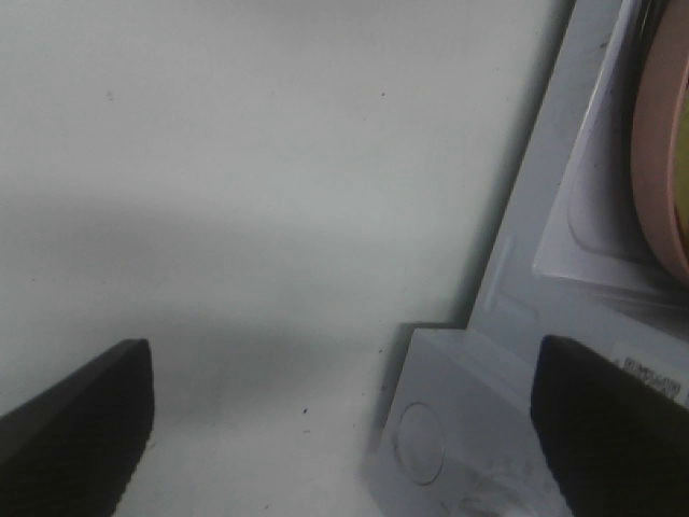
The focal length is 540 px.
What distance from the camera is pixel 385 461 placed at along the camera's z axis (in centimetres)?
28.1

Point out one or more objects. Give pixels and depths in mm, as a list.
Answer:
- round button (417, 443): 261 mm

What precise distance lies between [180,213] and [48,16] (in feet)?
0.28

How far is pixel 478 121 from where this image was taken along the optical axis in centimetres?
27.9

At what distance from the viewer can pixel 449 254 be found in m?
0.30

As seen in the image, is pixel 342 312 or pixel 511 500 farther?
pixel 342 312

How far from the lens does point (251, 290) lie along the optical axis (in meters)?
0.25

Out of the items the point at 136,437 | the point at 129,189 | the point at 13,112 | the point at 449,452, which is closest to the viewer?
the point at 136,437

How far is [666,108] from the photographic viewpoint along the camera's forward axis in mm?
224

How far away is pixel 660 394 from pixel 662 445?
0.01 m

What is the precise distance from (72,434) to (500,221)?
0.843 feet

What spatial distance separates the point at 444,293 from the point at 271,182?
0.399 ft

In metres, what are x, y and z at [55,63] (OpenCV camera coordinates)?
(-0.103, -0.062, 0.193)

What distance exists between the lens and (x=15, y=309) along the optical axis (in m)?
0.21

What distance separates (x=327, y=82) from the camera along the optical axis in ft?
0.78

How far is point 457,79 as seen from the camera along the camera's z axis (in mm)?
267

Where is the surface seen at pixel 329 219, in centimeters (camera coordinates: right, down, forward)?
(-0.7, -0.9, 25.8)

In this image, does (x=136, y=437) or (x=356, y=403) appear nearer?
(x=136, y=437)
